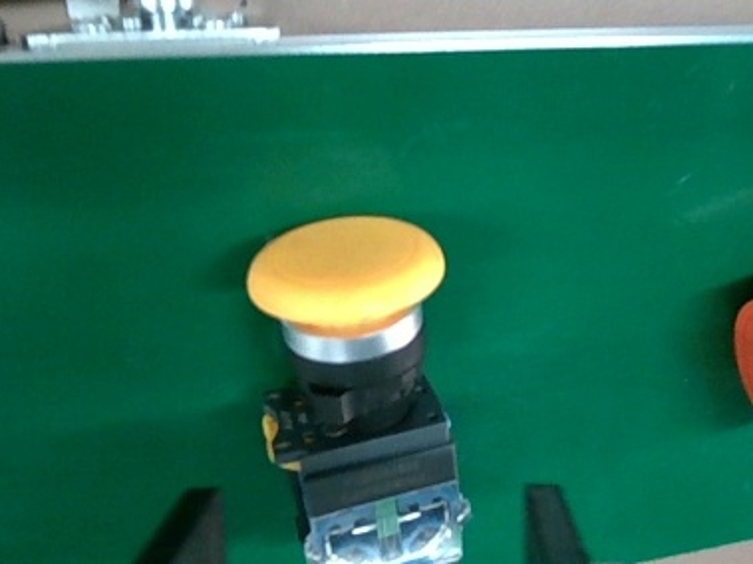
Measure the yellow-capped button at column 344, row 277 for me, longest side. I'd put the yellow-capped button at column 344, row 277 at 3.9 centimeters.
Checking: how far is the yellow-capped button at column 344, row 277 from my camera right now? Approximately 15.2 centimeters.
